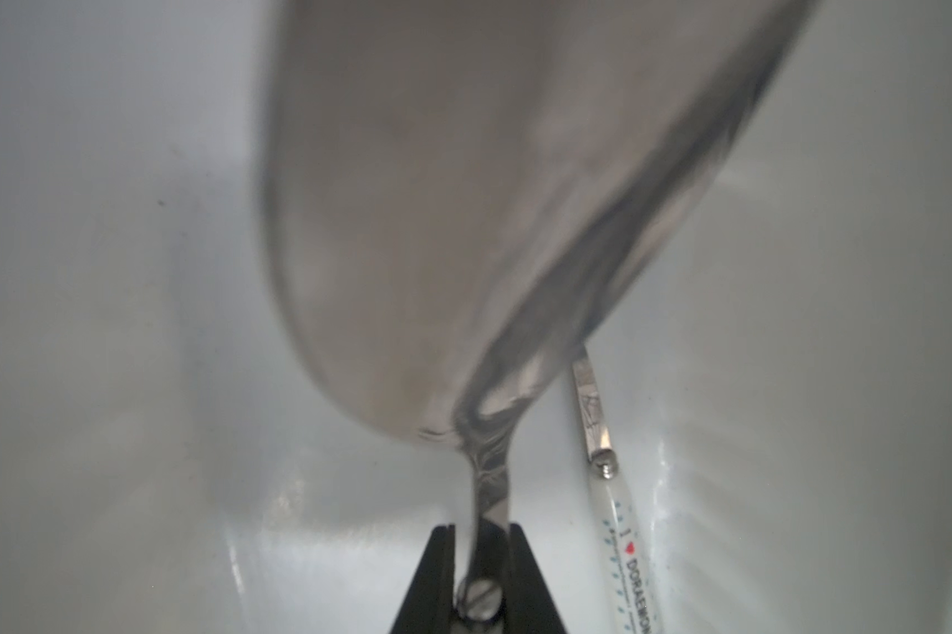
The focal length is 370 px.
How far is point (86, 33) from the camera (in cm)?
7.1
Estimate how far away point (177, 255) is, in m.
0.079
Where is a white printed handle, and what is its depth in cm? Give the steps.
Location: (627, 569)
Edges: (605, 573), (648, 563)
Size in pixels = sqrt((648 - 605)**2 + (573 - 563)**2) = 44 px
Physical size ~ 1.5 cm
Distance = focal length * physical size / size in pixels = 370 * 1.5 / 44 = 12.6 cm
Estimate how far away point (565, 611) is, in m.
0.125
